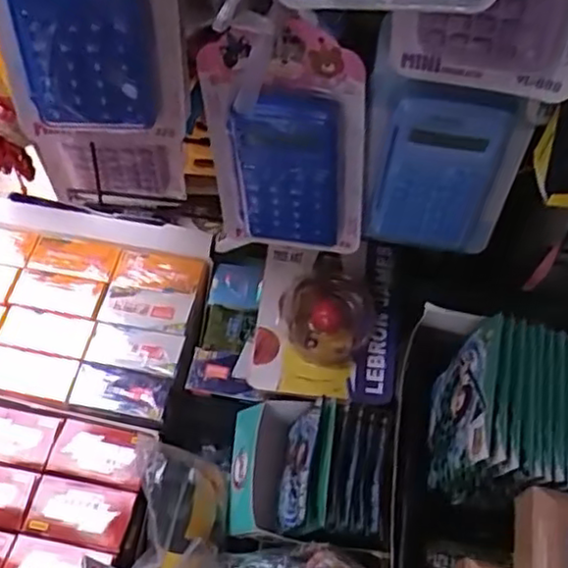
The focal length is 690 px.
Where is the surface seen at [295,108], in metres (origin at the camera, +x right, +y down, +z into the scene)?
(0.006, -0.092, 0.364)

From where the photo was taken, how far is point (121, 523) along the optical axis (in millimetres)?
455

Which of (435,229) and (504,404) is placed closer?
(504,404)

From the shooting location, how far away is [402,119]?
0.37 m

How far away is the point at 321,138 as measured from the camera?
1.217 feet

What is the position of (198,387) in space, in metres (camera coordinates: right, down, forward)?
(-0.064, 0.077, 0.513)

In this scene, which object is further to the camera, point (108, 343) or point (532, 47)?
point (108, 343)

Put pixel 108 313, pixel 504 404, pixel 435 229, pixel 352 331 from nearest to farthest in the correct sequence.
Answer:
1. pixel 504 404
2. pixel 435 229
3. pixel 352 331
4. pixel 108 313

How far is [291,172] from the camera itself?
0.39 m

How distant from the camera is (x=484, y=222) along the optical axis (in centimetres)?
42.6

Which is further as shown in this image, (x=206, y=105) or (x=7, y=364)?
(x=7, y=364)

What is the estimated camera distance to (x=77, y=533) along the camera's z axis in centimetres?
45.1

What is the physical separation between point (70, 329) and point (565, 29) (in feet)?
1.33

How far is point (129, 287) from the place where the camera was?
564mm

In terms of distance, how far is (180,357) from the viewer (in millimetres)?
528

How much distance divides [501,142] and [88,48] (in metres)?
0.22

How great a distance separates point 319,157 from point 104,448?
257 mm

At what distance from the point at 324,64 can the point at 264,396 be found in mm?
248

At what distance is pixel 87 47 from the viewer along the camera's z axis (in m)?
0.32

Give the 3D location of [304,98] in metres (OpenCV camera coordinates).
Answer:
(0.011, -0.097, 0.364)

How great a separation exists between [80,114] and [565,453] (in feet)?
1.01

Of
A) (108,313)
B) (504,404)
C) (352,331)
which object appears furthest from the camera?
(108,313)

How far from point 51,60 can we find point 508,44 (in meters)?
0.21
